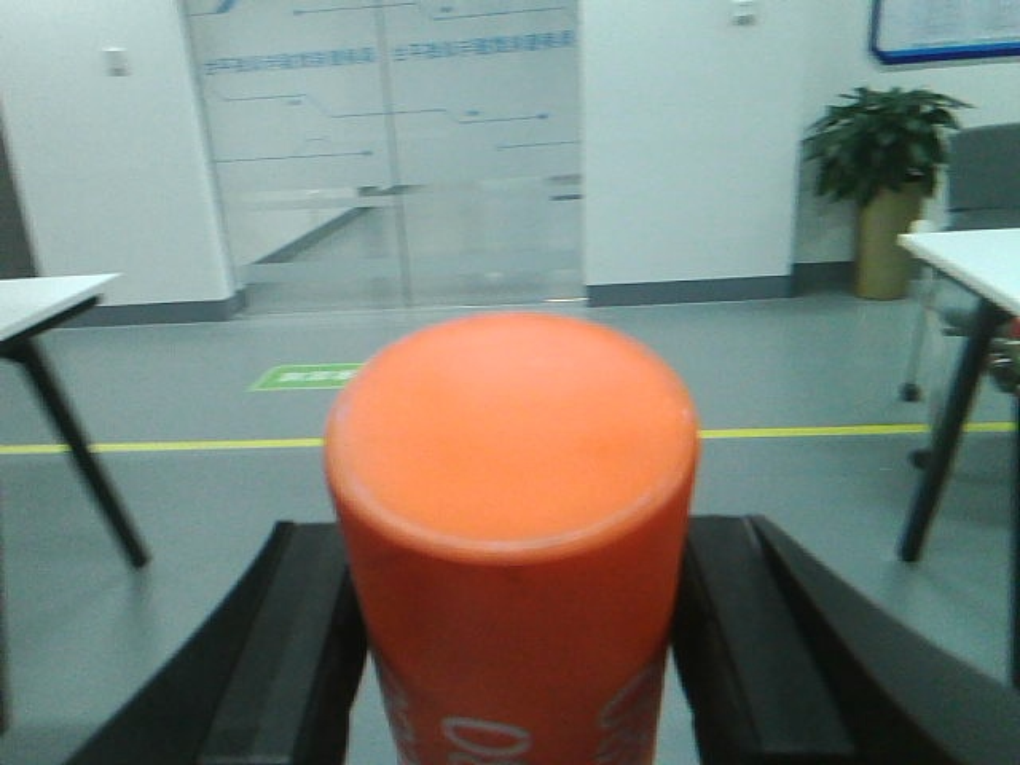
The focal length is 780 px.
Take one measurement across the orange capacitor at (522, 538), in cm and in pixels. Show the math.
True span ~ 3.8 cm
Edge pixels: (345, 538), (686, 538)
Span in pixels = 686 - 345 = 341 px
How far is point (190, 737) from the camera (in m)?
0.073
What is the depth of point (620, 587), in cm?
8.1
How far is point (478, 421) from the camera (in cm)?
8.8
